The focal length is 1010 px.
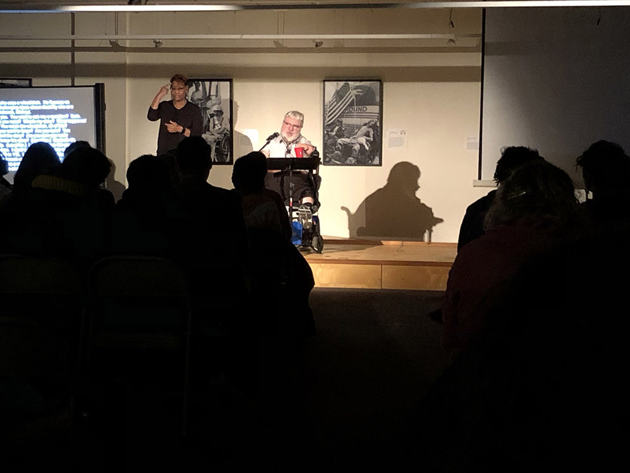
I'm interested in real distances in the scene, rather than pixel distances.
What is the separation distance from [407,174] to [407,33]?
1555 mm

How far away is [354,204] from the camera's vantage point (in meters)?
11.4

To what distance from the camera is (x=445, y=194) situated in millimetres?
11357

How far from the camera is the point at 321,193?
11453 millimetres

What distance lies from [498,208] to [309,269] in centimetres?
270

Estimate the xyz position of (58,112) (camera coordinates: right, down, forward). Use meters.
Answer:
(-2.70, -1.30, 10.46)

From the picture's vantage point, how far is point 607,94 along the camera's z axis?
27.8 ft

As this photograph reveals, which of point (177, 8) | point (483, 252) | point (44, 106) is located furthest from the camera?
point (44, 106)

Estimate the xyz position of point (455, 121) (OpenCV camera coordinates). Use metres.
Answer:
(1.54, -1.26, 11.19)

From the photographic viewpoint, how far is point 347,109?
1120 centimetres

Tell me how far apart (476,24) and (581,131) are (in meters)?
2.99

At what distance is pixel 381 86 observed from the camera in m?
11.2

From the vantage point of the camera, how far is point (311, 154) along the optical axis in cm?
1054

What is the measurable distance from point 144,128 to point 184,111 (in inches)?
25.2

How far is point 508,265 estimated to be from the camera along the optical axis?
2948mm

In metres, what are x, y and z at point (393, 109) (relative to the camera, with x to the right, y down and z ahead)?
(0.87, -1.40, 11.22)

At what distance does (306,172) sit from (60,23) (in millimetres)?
3364

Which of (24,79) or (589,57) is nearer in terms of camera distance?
(589,57)

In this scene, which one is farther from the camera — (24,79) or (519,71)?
(24,79)

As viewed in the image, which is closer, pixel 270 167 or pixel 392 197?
pixel 270 167

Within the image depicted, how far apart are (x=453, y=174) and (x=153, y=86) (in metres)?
3.50

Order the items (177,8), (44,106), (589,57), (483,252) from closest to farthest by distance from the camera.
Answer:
(483,252) → (177,8) → (589,57) → (44,106)

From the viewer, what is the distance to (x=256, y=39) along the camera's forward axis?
11.2m
